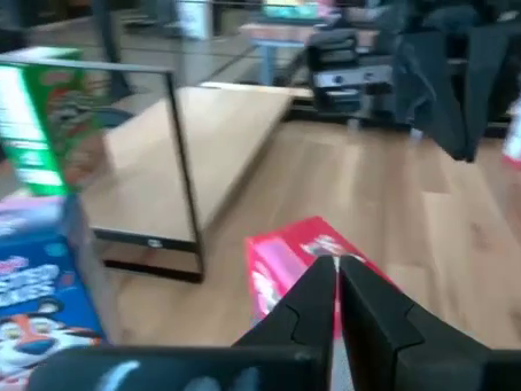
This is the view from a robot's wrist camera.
lateral gap to the green cereal box seen at (x=35, y=96) (centimeters; count right as positive): -23.0
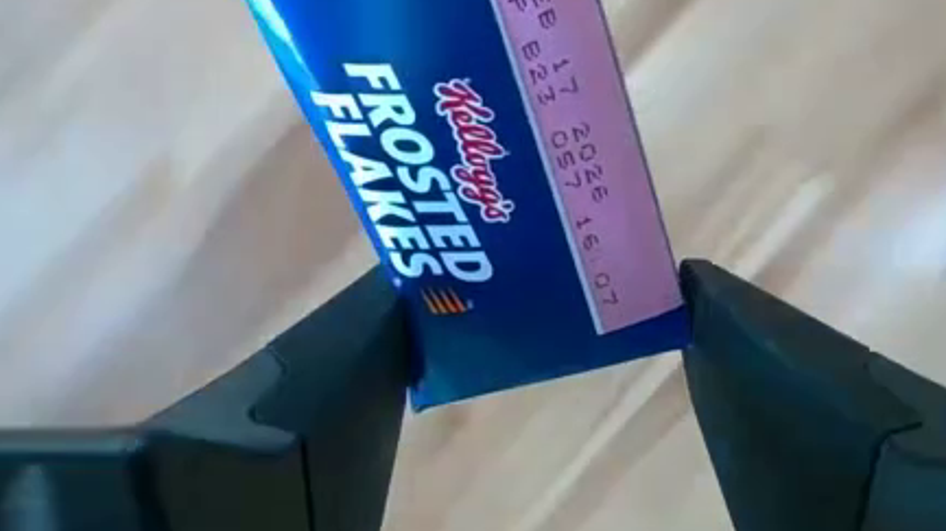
lateral gap to the blue cereal box seen at (x=424, y=3) (centimeters; count right as positive): -1.8
